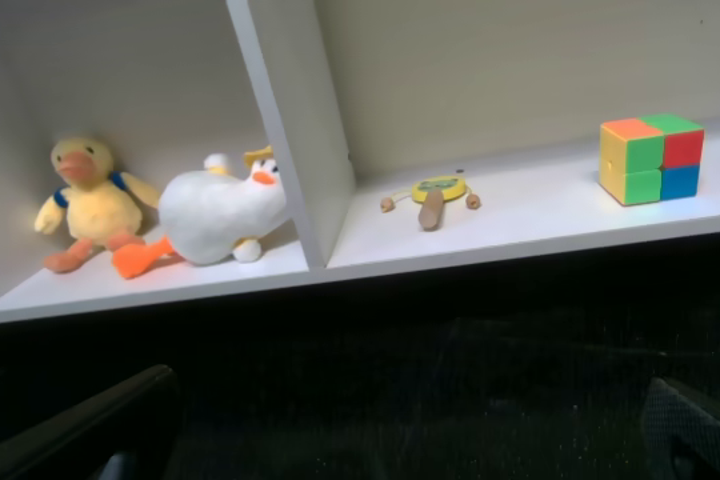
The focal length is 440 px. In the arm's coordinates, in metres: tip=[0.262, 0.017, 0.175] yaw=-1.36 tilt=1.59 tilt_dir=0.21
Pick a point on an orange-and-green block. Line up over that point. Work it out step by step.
Orange-and-green block: at (650, 144)
Where the gripper would land: below the picture
Error right in the picture ≈ 0.171 m
Error up in the picture ≈ 0.226 m
Picture right, in the arm's axes = (cos(yaw), sin(yaw)) = (cos(-1.36), sin(-1.36)) = (0.209, -0.978)
Picture up, in the arm's axes = (-sin(yaw), cos(yaw)) = (0.978, 0.209)
Move = error right × picture right + error up × picture up = 0.171 × (0.209, -0.978) + 0.226 × (0.978, 0.209) = (0.257, -0.120) m
Target = tip + move = (0.262, 0.017) + (0.257, -0.120) = (0.519, -0.103) m
Length of the move = √(0.257² + (-0.120)²) = 0.284 m
Lined up before moving (within 0.02 m)? 0.284 ≥ 0.02, so no
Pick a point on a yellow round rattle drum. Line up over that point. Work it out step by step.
Yellow round rattle drum: at (436, 191)
Where the gripper would land: below the picture
Error right in the picture ≈ 0.022 m
Error up in the picture ≈ 0.291 m
Picture right, in the arm's axes = (cos(yaw), sin(yaw)) = (cos(-1.36), sin(-1.36)) = (0.209, -0.978)
Picture up, in the arm's axes = (-sin(yaw), cos(yaw)) = (0.978, 0.209)
Move = error right × picture right + error up × picture up = 0.022 × (0.209, -0.978) + 0.291 × (0.978, 0.209) = (0.289, 0.039) m
Target = tip + move = (0.262, 0.017) + (0.289, 0.039) = (0.551, 0.056) m
Length of the move = √(0.289² + 0.039²) = 0.292 m
Lined up before moving (within 0.02 m)? 0.292 ≥ 0.02, so no
